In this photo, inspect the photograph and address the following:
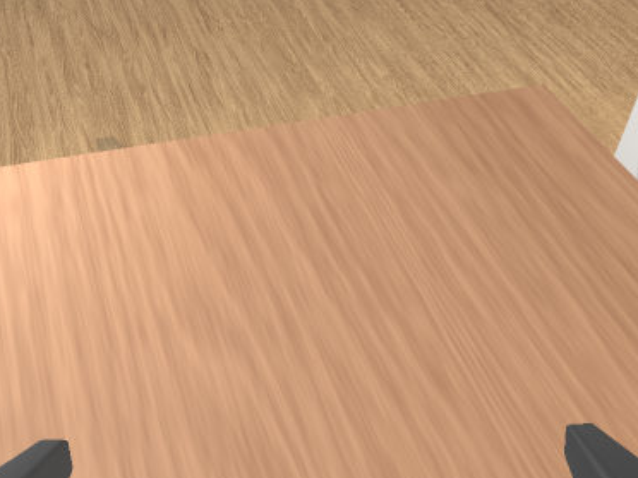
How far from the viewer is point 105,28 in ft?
6.290

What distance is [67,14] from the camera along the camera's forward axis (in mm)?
1953

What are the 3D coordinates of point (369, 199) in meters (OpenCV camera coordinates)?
(0.034, -0.026, 0.503)

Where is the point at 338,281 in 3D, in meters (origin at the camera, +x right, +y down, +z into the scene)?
(0.012, 0.025, 0.448)

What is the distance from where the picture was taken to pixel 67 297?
16.93 inches

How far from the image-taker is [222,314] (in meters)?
0.426

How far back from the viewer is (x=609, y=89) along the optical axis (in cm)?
185.5

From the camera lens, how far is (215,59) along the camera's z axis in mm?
1846

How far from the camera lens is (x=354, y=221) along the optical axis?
19.15 inches

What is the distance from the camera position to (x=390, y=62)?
1.884 m

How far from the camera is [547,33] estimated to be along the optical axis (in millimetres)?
2044
